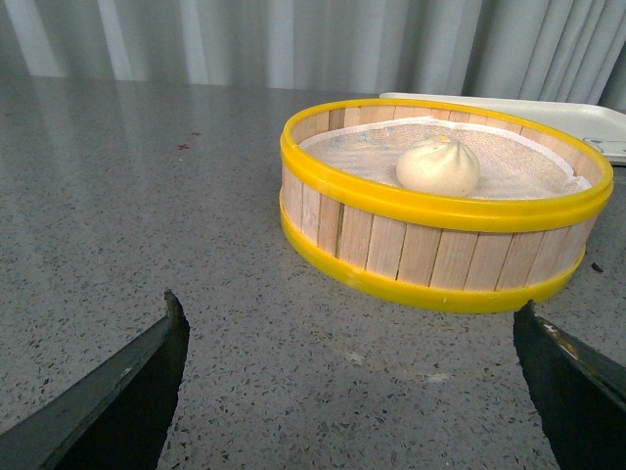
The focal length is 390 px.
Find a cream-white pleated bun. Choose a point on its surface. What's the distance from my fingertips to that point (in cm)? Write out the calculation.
Where the fingertips would meet: pixel (346, 323), depth: about 10.2 cm
Cream-white pleated bun: pixel (439, 164), depth: about 26.2 cm
Forward = object depth - fingertip depth = 26.2 - 10.2 = 16.0 cm
Right of the fingertips: about 7.6 cm
Down from the fingertips: about -7.2 cm
Straight-line distance = sqrt(forward^2 + right^2 + down^2) = sqrt(16.0^2 + 7.6^2 + (-7.2)^2) = 19.1 cm
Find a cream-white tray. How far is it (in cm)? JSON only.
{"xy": [577, 117], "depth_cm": 64.4}
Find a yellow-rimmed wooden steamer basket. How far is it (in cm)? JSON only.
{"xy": [430, 250], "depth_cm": 19.9}
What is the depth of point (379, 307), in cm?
21.6
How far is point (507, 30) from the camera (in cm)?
65.4
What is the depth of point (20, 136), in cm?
43.3
